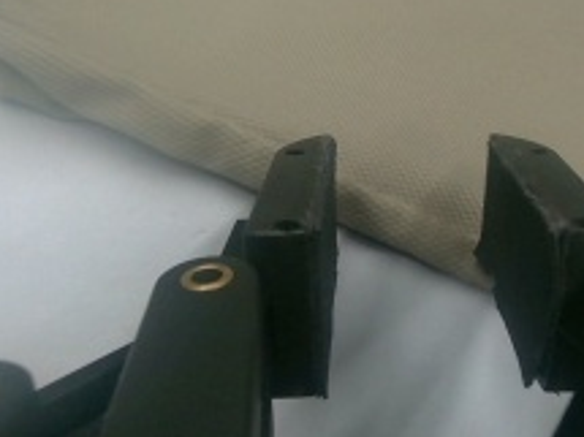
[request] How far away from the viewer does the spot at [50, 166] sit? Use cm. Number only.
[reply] 13.7
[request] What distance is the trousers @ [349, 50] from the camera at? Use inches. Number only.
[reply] 5.3
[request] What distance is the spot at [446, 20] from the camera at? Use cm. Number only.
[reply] 14.5
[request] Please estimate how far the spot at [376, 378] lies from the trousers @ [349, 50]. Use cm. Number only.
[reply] 7.4
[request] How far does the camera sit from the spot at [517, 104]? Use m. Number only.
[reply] 0.131
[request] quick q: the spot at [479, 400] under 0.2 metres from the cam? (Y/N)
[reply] Y.
